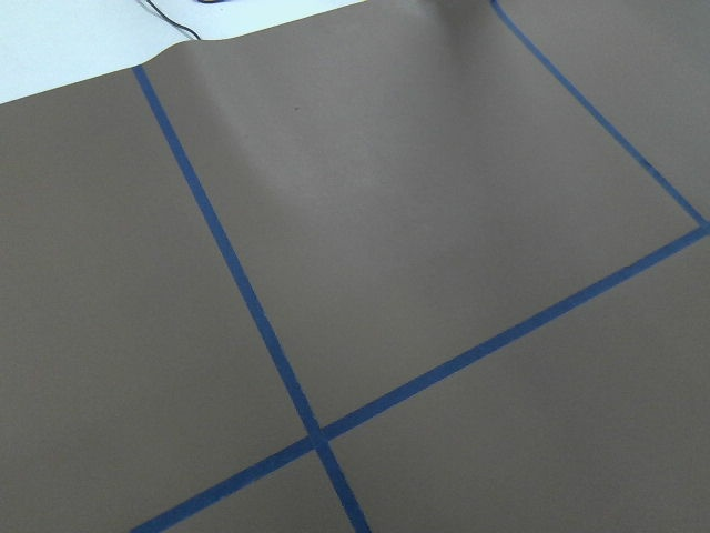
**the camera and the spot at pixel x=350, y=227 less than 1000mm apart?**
yes

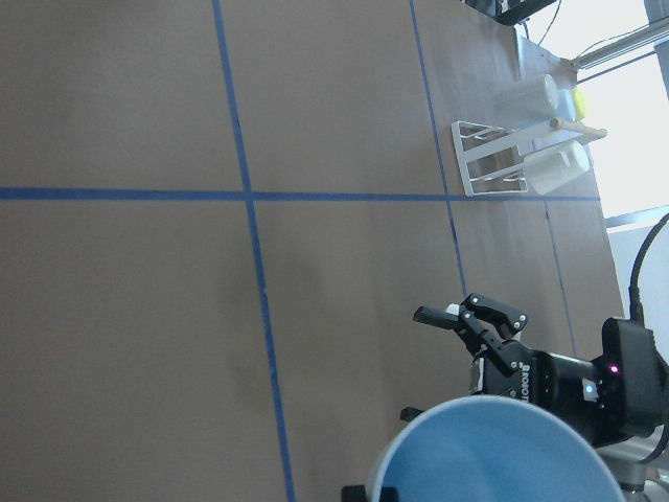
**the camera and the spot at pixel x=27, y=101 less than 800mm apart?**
yes

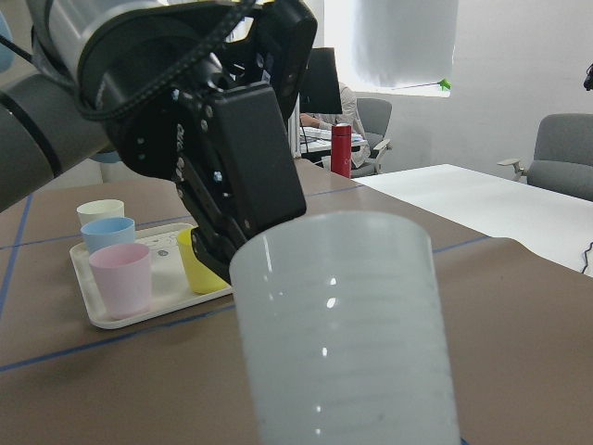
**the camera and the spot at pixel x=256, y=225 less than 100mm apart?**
no

